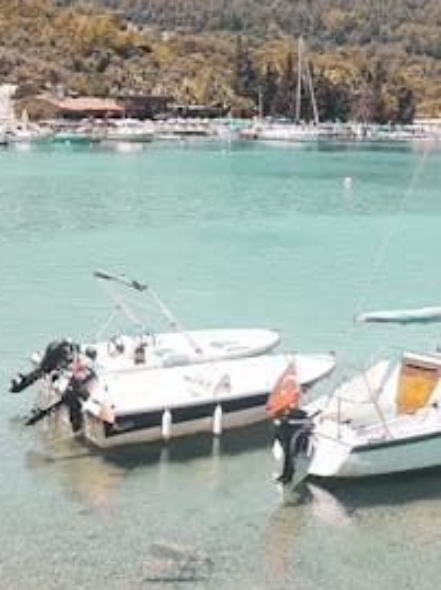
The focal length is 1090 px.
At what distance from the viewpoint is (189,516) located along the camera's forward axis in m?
20.1

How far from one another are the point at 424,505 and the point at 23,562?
7766 mm

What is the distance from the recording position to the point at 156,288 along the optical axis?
45.1 m

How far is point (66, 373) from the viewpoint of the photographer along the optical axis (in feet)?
80.8

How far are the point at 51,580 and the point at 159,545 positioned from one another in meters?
2.23

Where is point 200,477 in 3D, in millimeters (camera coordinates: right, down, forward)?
(-398, 3663, 22087)

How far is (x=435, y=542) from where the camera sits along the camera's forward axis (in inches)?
756

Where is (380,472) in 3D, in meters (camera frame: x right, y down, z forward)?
(3.12, 3.46, 21.38)

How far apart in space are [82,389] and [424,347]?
14.5 metres

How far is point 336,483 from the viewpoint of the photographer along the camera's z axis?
847 inches

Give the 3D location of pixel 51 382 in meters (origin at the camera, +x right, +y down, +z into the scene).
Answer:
(-3.91, 2.03, 25.25)

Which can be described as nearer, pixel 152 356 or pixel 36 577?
pixel 36 577

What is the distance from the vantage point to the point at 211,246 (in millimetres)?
58629

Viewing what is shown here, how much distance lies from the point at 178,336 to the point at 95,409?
4.92 meters

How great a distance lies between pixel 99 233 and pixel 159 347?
1478 inches

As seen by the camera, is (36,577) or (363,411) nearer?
(36,577)

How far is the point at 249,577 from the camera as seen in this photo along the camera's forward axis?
57.4 feet

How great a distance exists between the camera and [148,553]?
720 inches

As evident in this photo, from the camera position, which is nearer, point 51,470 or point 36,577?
point 36,577

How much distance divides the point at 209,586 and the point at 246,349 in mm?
10341

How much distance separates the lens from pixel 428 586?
17389 millimetres
